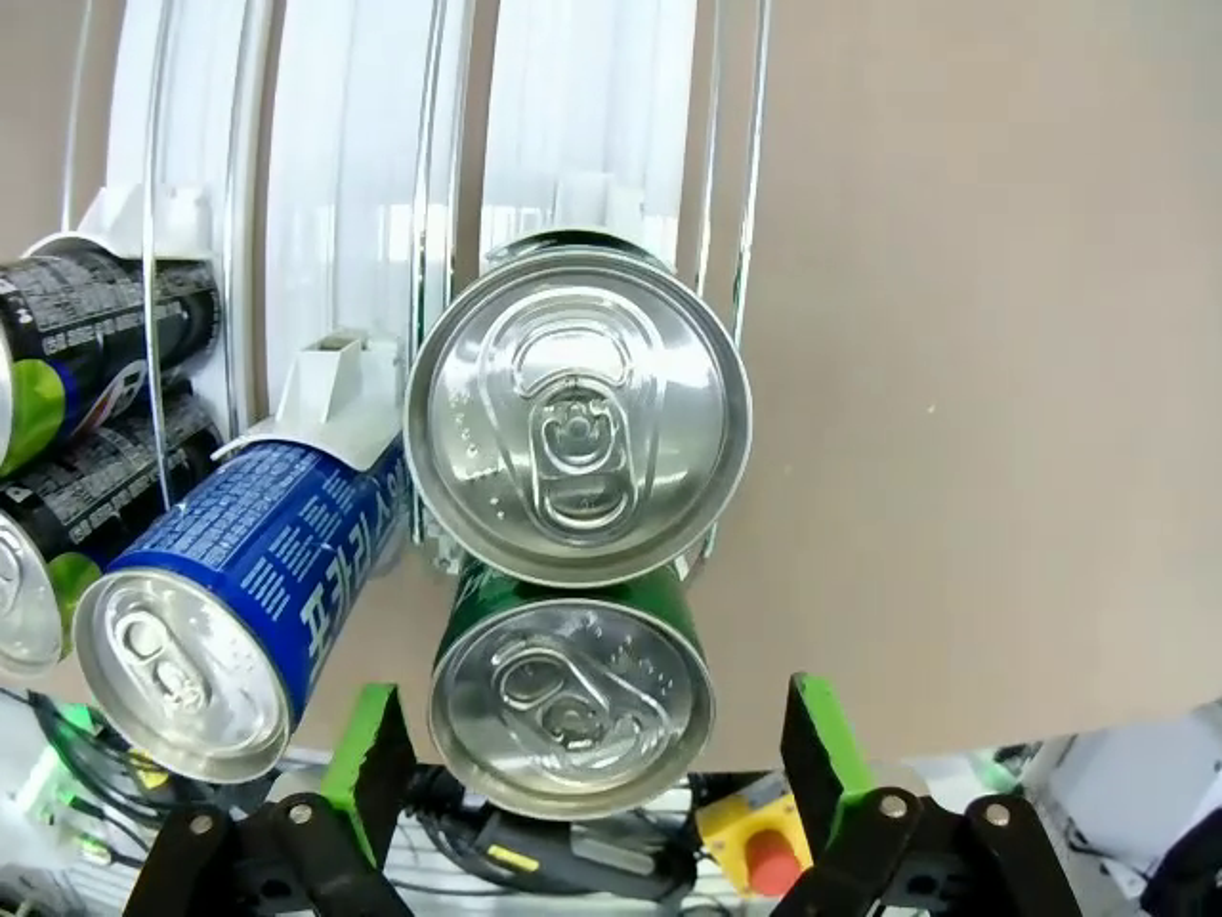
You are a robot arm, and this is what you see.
Query: Find the green can at pixel (569, 702) in the image. Is the blue rack can at pixel (205, 631) to the right or left of it?
Result: left
Query: Based on the image, is the green can at pixel (569, 702) less than 63 millimeters across?
Result: Yep
